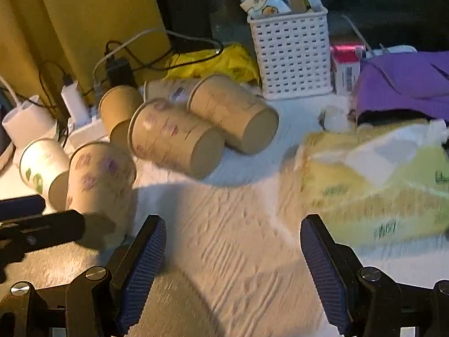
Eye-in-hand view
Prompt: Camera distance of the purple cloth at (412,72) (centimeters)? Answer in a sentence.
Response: The camera is separated from the purple cloth at (412,72) by 29.2 centimeters.

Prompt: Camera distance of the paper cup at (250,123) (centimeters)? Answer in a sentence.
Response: The camera is separated from the paper cup at (250,123) by 26.4 centimeters.

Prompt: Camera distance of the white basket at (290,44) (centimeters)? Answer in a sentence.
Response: The camera is separated from the white basket at (290,44) by 32.6 centimeters.

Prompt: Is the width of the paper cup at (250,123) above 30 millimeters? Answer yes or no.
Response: yes

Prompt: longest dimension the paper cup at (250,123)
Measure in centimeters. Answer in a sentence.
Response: Physically, the paper cup at (250,123) is about 10.2 centimeters in length.

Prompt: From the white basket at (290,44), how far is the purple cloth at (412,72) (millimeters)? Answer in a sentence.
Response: From the white basket at (290,44) to the purple cloth at (412,72) it is 165 millimeters.

